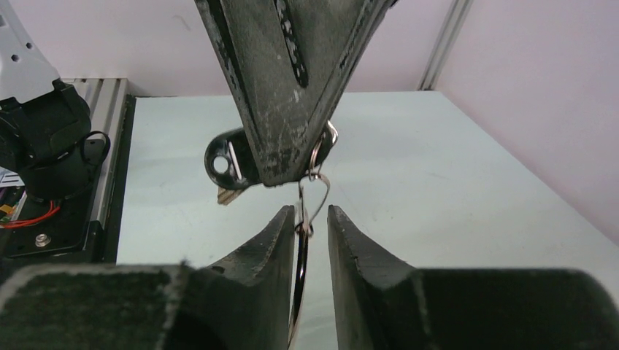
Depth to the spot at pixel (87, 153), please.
About 0.443 m
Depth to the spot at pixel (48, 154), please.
About 0.323 m
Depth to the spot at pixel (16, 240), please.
About 0.341 m
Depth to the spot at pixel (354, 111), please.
About 0.668 m
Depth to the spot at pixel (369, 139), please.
About 0.599 m
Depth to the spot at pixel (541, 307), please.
About 0.032 m
